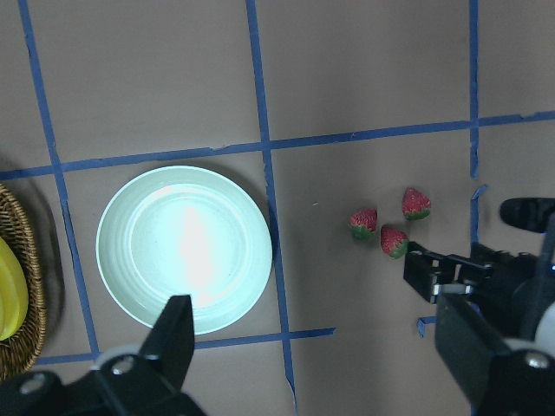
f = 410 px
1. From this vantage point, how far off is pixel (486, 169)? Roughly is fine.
0.47 meters
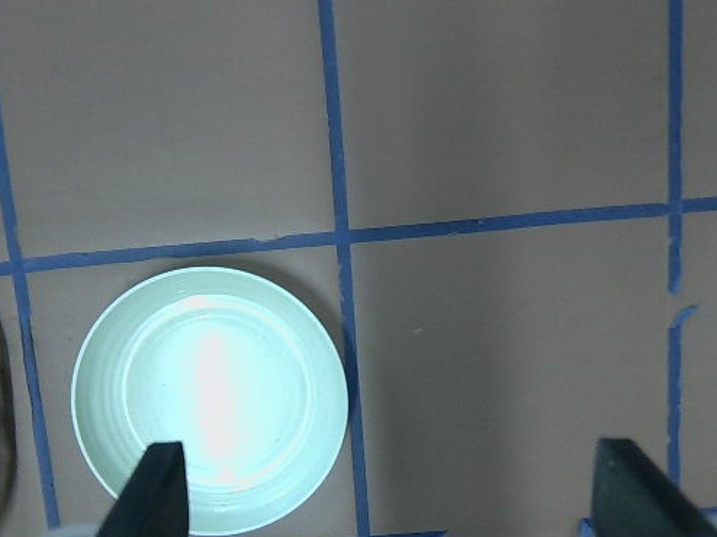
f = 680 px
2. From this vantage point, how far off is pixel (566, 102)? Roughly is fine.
0.48 meters
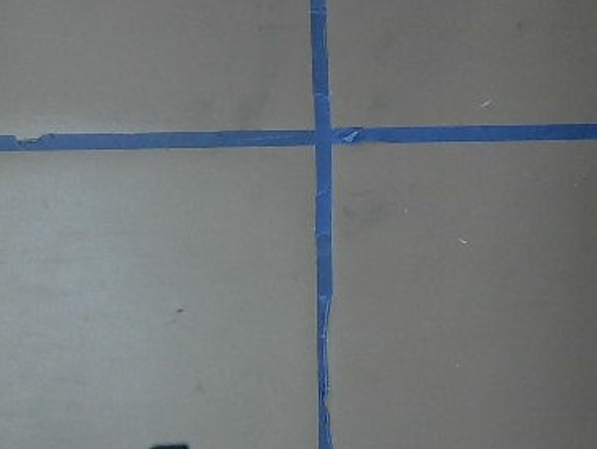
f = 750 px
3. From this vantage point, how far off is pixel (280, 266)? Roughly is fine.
0.48 meters
